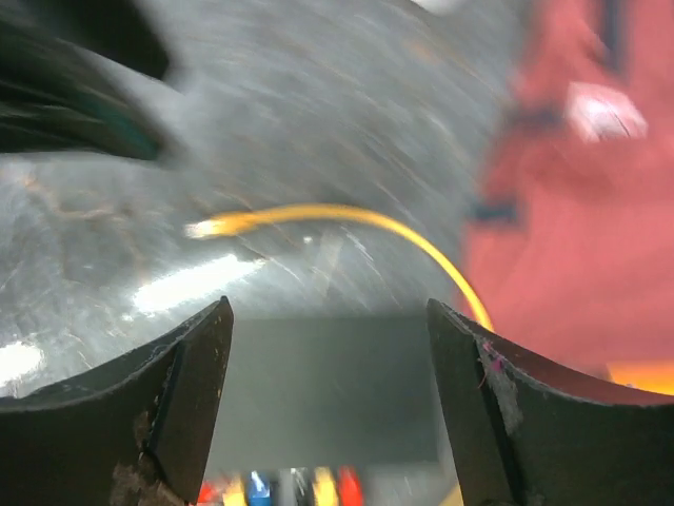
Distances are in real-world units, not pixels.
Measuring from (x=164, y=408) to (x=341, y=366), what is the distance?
182mm

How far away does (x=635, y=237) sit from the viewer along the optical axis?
0.260 metres

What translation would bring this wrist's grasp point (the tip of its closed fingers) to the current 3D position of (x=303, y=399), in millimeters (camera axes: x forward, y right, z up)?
(113, -18, -71)

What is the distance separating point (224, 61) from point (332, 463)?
301 millimetres

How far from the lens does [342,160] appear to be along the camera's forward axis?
11.98 inches

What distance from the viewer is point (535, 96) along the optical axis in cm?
28.7

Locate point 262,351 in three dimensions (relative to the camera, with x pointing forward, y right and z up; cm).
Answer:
(26.7, -4.7, -6.3)

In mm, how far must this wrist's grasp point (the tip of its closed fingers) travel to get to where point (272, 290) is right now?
154

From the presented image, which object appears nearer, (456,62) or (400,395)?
(400,395)

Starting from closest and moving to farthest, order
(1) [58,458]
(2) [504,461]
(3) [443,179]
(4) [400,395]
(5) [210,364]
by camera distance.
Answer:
1. (1) [58,458]
2. (2) [504,461]
3. (5) [210,364]
4. (4) [400,395]
5. (3) [443,179]

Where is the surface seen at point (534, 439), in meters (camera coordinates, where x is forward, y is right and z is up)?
(0.072, 0.035, -0.033)

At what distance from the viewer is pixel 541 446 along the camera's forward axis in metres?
0.070

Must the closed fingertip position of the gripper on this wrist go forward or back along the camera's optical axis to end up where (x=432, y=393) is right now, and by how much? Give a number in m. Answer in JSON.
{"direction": "forward", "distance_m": 0.108}

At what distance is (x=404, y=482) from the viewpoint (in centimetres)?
27.5

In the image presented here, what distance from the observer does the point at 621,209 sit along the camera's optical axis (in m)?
0.266

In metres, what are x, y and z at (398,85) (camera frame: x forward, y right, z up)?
(0.307, 0.048, 0.126)

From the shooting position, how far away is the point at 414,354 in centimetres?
26.1

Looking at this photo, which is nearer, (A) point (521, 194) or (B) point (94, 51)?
(B) point (94, 51)

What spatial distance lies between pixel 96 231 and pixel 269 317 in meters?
0.150

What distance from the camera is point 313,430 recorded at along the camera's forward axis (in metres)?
0.259

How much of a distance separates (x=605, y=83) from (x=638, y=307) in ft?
0.484

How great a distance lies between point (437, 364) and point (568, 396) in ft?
0.237

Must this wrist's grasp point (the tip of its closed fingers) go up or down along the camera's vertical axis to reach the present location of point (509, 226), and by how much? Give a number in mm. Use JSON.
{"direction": "up", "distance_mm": 39}

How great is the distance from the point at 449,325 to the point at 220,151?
24.5 cm

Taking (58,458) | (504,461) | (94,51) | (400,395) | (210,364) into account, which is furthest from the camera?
(400,395)

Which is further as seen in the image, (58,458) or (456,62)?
(456,62)

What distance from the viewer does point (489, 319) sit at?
25.8 cm
